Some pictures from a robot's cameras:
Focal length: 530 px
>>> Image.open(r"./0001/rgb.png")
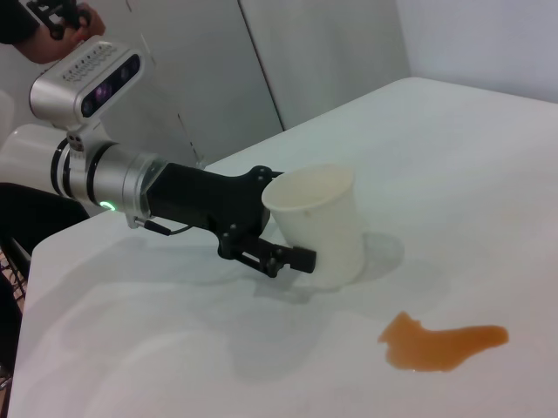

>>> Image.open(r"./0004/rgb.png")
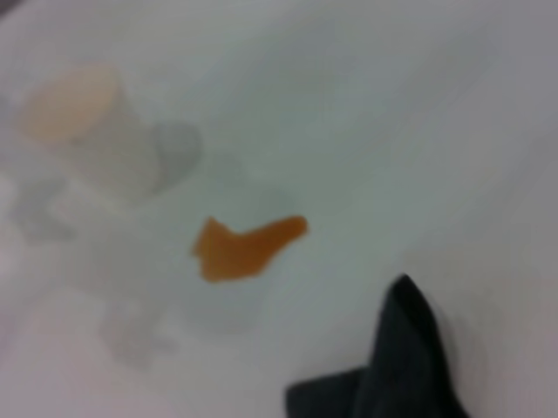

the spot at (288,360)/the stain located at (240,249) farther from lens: The stain located at (240,249)
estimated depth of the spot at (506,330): 252 millimeters
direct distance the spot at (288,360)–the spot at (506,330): 108 millimeters
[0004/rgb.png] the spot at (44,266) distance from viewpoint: 368 millimeters
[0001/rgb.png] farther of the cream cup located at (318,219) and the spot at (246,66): The spot at (246,66)
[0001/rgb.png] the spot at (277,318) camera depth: 402 millimeters
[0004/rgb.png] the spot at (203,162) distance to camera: 381 millimeters
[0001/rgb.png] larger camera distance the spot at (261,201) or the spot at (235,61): The spot at (235,61)
